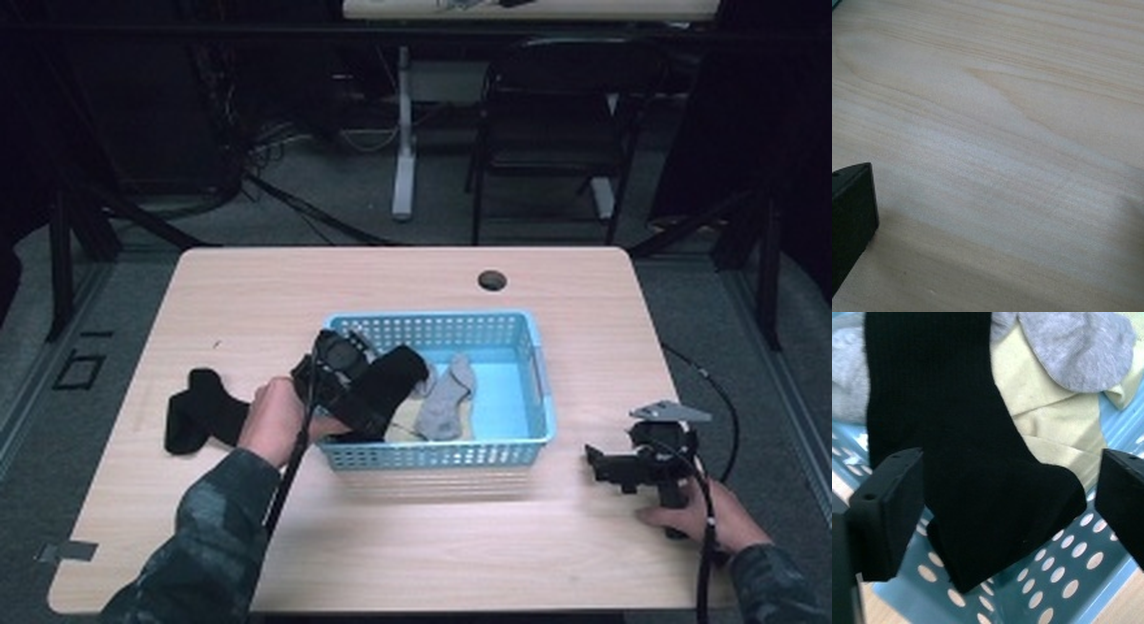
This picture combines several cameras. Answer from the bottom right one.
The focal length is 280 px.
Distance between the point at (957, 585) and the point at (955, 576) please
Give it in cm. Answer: 0.5 cm
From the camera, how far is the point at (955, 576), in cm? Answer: 12.7 cm
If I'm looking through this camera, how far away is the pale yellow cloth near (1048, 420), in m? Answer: 0.179 m
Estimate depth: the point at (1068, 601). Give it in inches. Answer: 4.3 in
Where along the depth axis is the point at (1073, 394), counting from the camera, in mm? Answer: 178 mm
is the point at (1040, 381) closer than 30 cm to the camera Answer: yes
